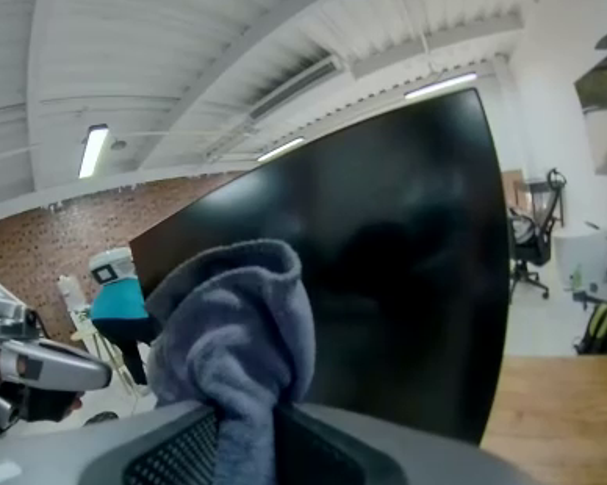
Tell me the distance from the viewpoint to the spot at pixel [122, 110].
Around 202cm.
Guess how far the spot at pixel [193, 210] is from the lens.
Around 32cm.
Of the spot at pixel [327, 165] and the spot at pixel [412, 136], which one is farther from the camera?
The spot at pixel [327, 165].
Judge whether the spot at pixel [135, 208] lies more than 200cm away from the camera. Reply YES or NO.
YES.
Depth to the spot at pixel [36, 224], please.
Around 202cm.
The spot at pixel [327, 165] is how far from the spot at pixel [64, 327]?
Around 403cm.
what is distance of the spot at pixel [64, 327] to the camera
Around 211cm.
